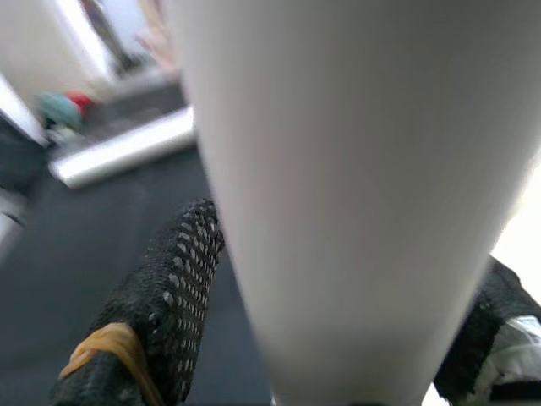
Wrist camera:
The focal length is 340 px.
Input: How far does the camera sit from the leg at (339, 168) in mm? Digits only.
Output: 47
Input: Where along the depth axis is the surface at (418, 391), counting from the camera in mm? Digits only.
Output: 63
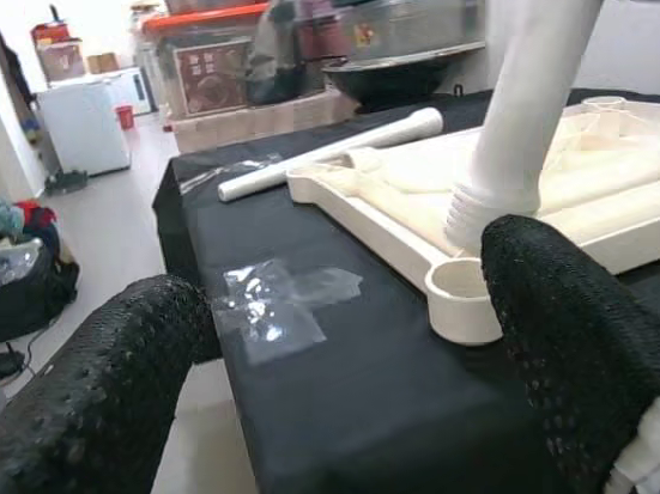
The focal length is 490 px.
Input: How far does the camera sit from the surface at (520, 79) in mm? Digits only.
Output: 256
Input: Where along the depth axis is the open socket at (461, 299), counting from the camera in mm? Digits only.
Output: 301
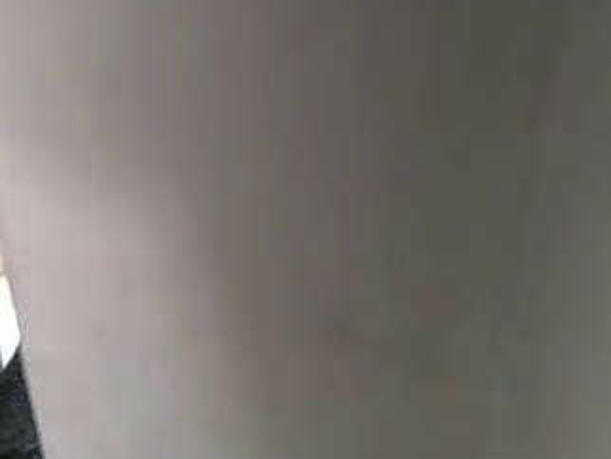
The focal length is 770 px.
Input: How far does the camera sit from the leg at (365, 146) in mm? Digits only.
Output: 35
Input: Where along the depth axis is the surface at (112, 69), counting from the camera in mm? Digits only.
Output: 35
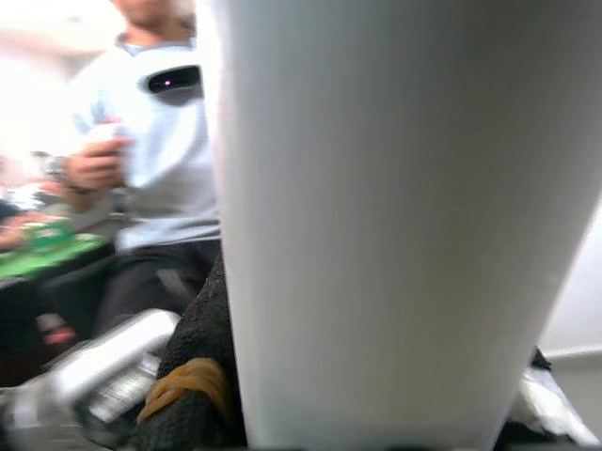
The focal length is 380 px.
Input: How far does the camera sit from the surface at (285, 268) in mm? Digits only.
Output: 53
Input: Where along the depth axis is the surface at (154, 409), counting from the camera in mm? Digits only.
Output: 64
